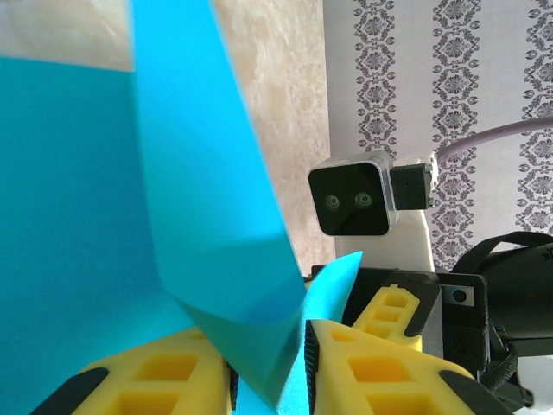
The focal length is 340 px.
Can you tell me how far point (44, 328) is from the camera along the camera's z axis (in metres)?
0.152

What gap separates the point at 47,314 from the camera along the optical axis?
0.154m

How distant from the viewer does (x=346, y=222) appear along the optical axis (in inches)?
7.48

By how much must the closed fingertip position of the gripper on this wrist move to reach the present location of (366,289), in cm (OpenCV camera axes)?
(5.1, 0.8, 9.0)

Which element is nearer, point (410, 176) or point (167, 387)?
point (167, 387)

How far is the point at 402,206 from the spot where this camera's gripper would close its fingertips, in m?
0.113

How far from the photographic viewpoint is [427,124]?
61.2 cm

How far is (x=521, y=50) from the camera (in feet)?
1.758

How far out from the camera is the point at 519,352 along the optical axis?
0.738 ft

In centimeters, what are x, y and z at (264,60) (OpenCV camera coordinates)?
(-0.7, -16.3, 36.8)

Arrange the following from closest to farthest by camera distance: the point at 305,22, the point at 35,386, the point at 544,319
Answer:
the point at 35,386
the point at 544,319
the point at 305,22

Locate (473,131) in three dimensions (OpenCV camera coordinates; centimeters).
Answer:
(35.3, -13.7, 58.6)

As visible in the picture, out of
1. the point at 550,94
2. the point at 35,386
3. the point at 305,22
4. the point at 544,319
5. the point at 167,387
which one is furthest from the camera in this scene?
the point at 550,94

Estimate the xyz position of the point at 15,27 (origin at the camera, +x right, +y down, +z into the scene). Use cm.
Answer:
(-11.0, -7.9, 14.5)

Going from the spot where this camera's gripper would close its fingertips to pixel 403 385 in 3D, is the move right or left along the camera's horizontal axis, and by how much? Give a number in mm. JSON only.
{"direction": "right", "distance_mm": 22}

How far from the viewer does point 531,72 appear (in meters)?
0.536

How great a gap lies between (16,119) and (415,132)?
618 mm

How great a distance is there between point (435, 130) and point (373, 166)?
0.519m

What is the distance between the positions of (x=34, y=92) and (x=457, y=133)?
62.9 centimetres

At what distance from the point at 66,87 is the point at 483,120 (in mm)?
628

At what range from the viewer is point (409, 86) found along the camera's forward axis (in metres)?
0.610

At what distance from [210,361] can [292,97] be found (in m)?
0.419

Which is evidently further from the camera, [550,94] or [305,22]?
[550,94]

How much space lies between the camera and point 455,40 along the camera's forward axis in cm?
56.7

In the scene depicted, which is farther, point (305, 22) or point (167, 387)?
point (305, 22)

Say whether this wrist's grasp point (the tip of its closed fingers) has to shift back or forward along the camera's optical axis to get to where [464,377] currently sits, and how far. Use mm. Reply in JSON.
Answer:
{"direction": "back", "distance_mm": 33}

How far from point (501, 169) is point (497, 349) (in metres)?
0.463
